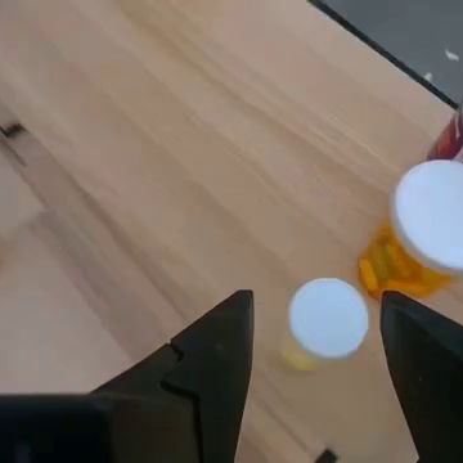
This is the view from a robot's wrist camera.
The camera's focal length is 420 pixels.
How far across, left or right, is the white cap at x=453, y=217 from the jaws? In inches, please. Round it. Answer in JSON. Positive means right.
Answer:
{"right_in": 2}
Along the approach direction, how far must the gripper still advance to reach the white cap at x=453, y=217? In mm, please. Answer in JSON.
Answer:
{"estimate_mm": 49}
